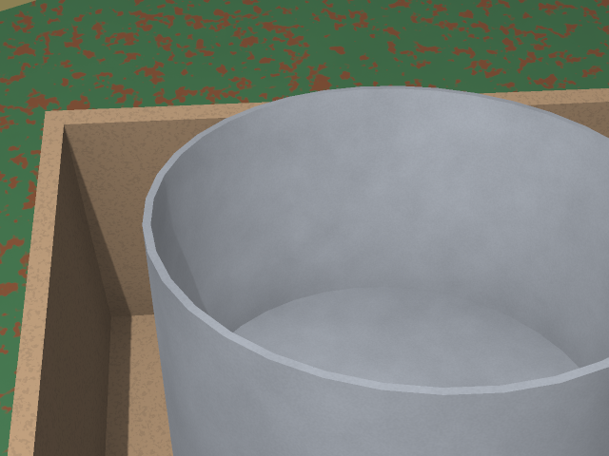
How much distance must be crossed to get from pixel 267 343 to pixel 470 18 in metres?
0.404

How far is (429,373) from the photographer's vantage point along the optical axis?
0.438 m

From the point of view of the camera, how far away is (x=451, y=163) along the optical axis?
448mm

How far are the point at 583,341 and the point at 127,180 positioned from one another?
23.3cm

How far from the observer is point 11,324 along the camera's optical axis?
57.4 cm

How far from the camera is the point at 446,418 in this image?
0.275 metres

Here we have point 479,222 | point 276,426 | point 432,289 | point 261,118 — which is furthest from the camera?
point 432,289

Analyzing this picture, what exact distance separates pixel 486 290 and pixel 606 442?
172mm

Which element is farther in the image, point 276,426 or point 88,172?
point 88,172

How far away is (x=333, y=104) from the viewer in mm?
432

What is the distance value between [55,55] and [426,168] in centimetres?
37.5

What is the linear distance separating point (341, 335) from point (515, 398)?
0.629 feet

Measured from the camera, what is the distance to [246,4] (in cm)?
76.0

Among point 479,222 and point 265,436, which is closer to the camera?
point 265,436

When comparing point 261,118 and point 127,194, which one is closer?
point 261,118

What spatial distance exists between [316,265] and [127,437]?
0.151 metres

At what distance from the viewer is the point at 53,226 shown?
0.407 metres

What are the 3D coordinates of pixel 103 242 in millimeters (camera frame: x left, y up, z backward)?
(109, -8, -517)

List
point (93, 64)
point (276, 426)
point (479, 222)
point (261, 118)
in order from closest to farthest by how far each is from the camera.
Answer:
1. point (276, 426)
2. point (261, 118)
3. point (479, 222)
4. point (93, 64)

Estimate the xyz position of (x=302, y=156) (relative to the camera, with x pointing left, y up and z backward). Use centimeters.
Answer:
(0.1, 3.3, -44.0)

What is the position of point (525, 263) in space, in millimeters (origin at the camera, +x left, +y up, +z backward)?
(-105, -17, -453)

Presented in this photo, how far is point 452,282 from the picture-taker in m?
0.483

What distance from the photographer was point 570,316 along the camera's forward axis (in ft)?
1.448
